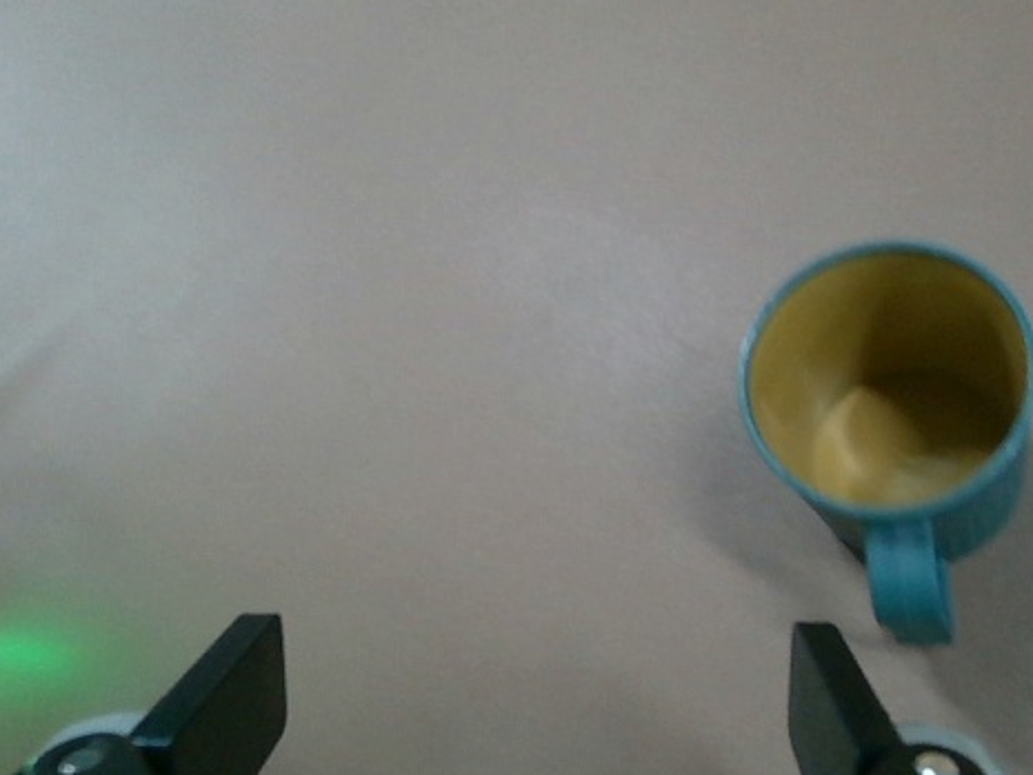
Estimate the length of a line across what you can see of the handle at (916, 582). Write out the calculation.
Real size ≈ 2.0 cm
Edge pixels: (872, 589), (947, 578)
Apparent size = √((947 − 872)² + (589 − 578)²) = 76 px
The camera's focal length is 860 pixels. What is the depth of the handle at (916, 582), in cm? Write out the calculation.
Depth = focal length × real size ÷ apparent size = 860 × 2.0 ÷ 76 = 22.6 cm
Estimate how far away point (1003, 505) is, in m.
0.269
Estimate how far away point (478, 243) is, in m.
0.458
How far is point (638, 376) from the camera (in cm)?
38.6
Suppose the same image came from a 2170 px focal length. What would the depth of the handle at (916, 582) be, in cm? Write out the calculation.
Depth = focal length × real size ÷ apparent size = 2170 × 2.0 ÷ 76 = 57.1 cm
